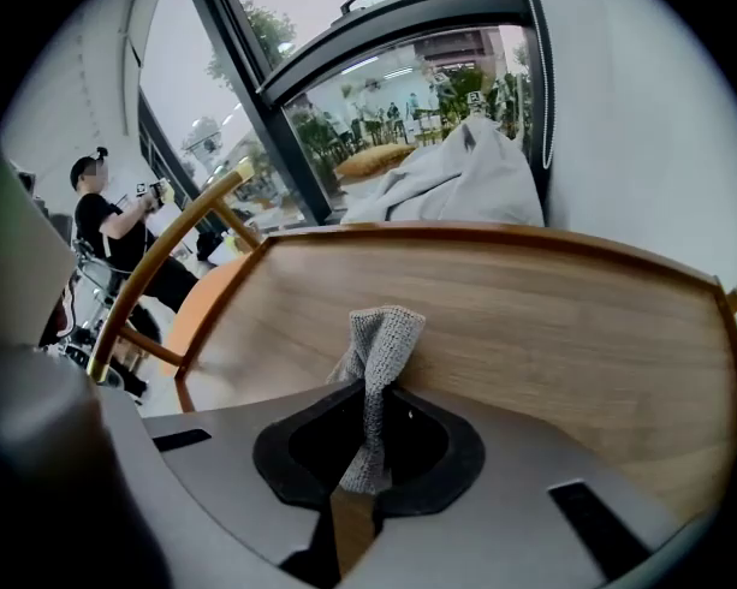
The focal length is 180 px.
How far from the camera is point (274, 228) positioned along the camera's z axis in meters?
1.122

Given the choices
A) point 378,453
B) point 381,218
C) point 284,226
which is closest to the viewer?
point 378,453

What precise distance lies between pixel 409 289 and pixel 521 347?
0.087m

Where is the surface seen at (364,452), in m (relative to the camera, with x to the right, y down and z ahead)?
(-0.003, 0.097, 0.091)

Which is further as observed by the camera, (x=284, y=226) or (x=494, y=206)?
(x=284, y=226)

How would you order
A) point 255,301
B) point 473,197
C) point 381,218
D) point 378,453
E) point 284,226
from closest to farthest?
point 378,453 → point 255,301 → point 473,197 → point 381,218 → point 284,226

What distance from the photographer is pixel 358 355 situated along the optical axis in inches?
4.40

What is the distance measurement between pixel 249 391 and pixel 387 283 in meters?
0.161

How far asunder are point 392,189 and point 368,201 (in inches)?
6.34

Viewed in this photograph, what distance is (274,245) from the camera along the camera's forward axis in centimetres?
28.4

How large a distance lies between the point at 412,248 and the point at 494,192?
211 mm

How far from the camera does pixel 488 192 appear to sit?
23.7 centimetres

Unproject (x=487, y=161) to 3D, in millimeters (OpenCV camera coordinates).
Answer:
(196, -220, 226)

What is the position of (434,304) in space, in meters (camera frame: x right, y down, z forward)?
(0.047, 0.007, 0.125)

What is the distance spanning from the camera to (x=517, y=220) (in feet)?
0.734

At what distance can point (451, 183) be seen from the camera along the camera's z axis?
0.332 meters

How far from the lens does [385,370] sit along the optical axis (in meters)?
0.096

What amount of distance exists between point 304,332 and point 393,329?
9.2cm

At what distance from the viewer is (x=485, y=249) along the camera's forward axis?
13.2cm

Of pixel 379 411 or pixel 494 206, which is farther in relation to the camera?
pixel 494 206

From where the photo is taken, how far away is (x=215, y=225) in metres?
1.610

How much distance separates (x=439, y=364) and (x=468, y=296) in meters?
0.052

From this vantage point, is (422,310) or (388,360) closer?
(388,360)
